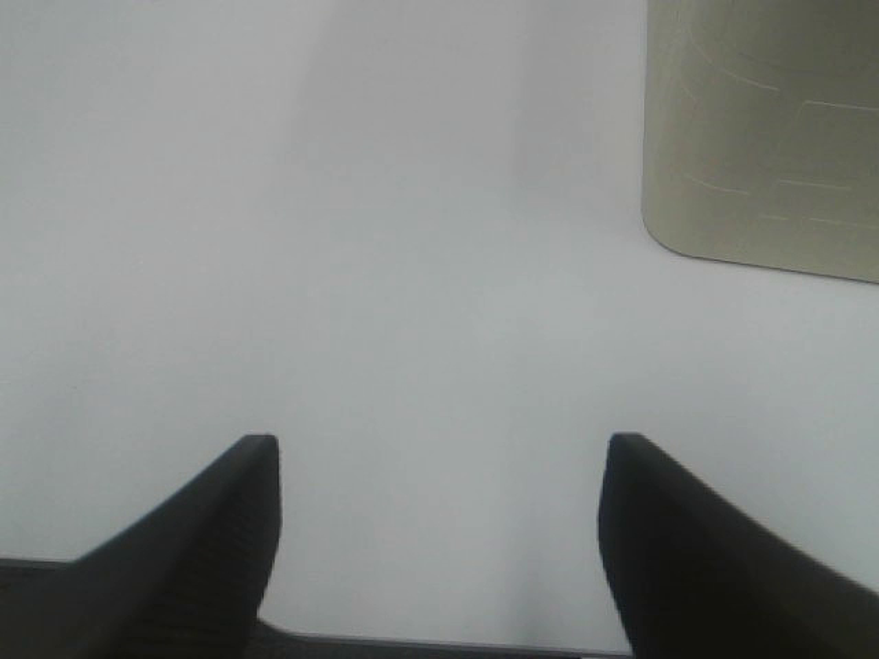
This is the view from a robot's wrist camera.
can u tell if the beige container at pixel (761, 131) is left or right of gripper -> right
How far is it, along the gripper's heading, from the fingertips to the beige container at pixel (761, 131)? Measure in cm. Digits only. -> 22.8
